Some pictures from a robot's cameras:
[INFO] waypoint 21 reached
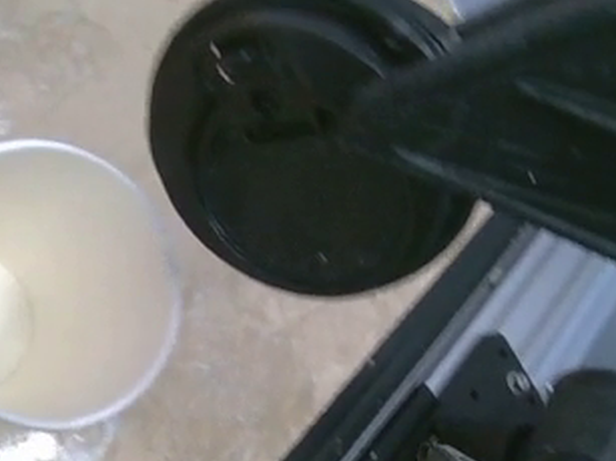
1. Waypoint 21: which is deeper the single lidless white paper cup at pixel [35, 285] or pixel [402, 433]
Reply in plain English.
Pixel [402, 433].
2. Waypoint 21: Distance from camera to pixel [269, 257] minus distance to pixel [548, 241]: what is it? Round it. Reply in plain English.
Approximately -0.37 metres.
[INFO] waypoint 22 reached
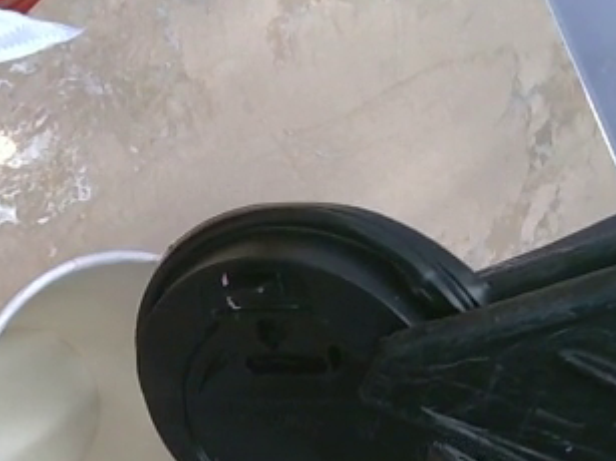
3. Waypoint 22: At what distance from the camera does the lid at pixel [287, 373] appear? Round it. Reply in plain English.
The lid at pixel [287, 373] sits about 0.16 metres away.
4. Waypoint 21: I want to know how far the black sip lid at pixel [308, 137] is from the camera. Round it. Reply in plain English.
The camera is 0.19 metres from the black sip lid at pixel [308, 137].
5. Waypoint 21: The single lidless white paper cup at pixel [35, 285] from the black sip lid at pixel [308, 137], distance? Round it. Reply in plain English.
I get 0.18 metres.
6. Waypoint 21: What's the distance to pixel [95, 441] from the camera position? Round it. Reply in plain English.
Roughly 0.34 metres from the viewpoint.
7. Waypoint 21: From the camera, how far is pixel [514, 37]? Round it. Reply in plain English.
Roughly 0.16 metres from the viewpoint.
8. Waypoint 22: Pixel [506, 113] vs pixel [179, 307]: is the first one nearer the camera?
Nope.
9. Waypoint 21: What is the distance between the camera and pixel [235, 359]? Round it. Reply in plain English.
The camera is 0.40 metres from pixel [235, 359].
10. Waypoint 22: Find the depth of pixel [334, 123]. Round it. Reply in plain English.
Around 0.40 metres.
